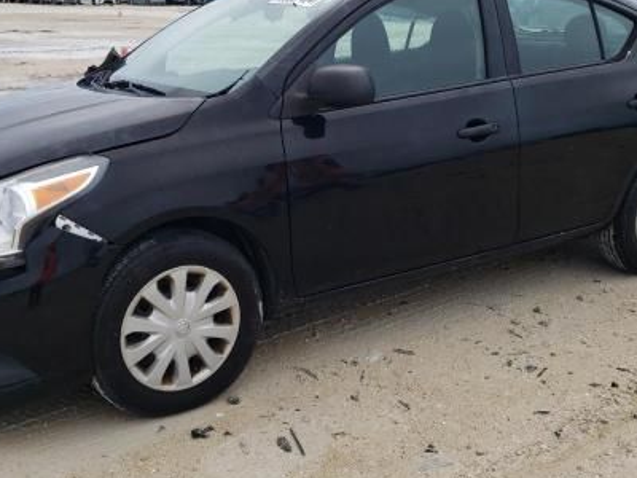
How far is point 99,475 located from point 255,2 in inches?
92.9

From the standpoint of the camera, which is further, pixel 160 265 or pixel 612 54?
pixel 612 54

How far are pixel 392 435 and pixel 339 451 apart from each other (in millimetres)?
225

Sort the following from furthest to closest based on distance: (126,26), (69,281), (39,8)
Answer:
1. (39,8)
2. (126,26)
3. (69,281)

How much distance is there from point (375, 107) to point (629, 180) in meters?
1.72

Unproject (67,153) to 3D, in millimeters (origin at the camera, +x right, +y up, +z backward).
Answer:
(-908, 309, -3204)

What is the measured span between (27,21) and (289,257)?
3439 centimetres

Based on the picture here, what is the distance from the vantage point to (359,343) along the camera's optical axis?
4.16 m

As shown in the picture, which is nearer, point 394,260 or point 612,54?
point 394,260

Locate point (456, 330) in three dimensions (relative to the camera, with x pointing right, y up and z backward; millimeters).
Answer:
(658, -436, -4305)

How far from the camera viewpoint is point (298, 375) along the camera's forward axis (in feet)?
12.7

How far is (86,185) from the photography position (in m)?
3.13

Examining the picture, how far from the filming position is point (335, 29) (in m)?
3.75

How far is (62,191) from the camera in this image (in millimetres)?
3094

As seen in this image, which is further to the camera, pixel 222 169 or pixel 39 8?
pixel 39 8

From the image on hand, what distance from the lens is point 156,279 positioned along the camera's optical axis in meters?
3.26

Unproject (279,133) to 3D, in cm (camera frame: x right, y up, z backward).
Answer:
(-16, 42, -355)

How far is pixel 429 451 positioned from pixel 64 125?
183 centimetres

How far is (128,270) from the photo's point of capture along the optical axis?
3185 millimetres

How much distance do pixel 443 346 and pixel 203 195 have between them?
4.73 ft

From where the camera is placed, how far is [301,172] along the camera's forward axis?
357 centimetres

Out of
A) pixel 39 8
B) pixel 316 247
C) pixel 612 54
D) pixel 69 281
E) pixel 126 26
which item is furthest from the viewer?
pixel 39 8

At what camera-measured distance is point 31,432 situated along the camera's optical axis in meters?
3.38
